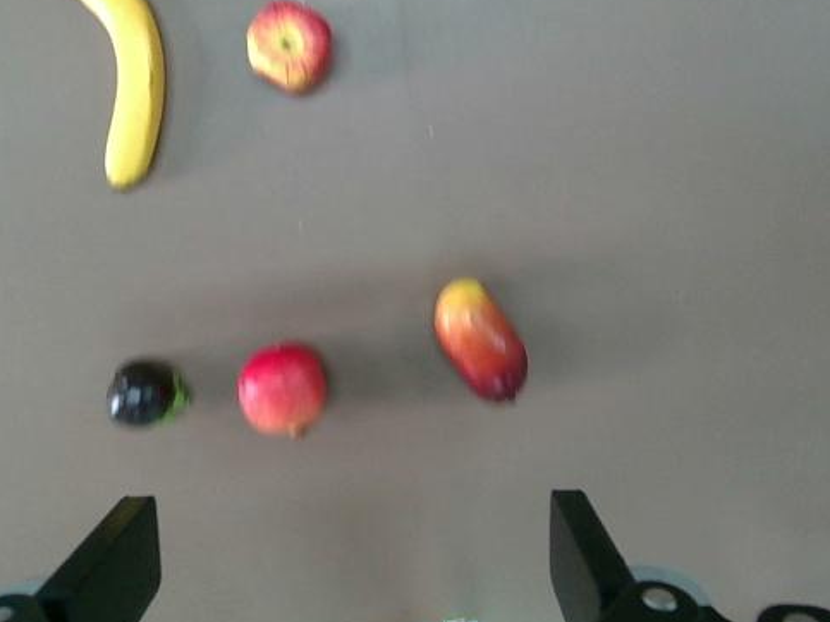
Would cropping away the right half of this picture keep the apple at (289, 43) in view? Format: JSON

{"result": "yes"}

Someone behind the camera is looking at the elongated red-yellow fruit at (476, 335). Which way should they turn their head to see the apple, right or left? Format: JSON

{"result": "left"}

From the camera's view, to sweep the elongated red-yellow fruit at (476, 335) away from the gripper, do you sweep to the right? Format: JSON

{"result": "yes"}

